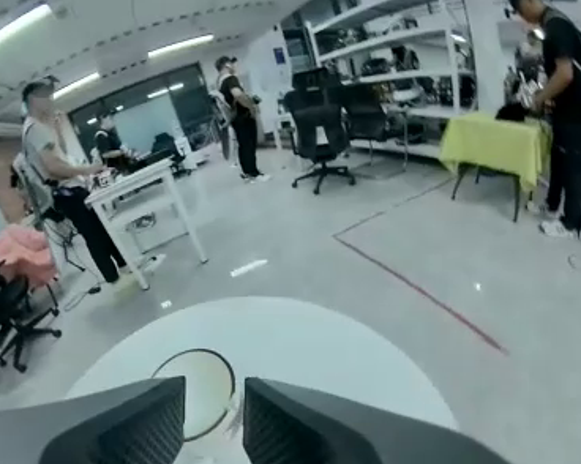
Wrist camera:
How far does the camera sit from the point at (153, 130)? roughly 4.64 m
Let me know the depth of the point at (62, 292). roughly 1.62 m
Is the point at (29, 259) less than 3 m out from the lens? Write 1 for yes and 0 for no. 1
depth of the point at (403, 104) roughly 2.64 m
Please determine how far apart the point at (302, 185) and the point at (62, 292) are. roughly 2.84 m
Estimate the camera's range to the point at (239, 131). roughly 2.96 m
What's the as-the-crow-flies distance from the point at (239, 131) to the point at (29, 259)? roughly 2.76 m
